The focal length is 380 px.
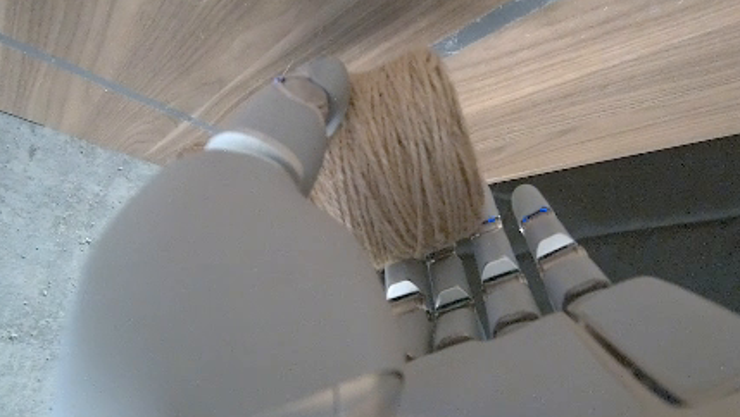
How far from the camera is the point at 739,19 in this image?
0.824 ft

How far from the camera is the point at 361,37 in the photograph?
32.9cm

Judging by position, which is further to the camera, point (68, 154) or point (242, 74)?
point (68, 154)

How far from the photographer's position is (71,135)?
2.033 ft

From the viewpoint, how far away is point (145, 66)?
16.44 inches

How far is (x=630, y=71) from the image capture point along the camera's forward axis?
31.0 cm

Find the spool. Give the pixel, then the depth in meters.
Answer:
[401,159], 0.127 meters

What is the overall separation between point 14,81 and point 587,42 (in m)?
0.602

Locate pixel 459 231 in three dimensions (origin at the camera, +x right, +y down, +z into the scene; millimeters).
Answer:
(32, 8, 132)

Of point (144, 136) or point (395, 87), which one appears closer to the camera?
point (395, 87)

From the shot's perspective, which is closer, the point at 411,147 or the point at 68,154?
the point at 411,147

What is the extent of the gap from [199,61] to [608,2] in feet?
1.138

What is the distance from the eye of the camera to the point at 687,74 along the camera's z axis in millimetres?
303

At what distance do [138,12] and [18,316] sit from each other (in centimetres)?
45.0

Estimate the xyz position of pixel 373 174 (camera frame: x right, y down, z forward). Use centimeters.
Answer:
(0.2, -1.0, 12.9)

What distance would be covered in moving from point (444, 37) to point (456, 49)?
0.053ft

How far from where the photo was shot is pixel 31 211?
1.900 ft

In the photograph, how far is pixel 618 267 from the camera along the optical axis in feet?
1.327
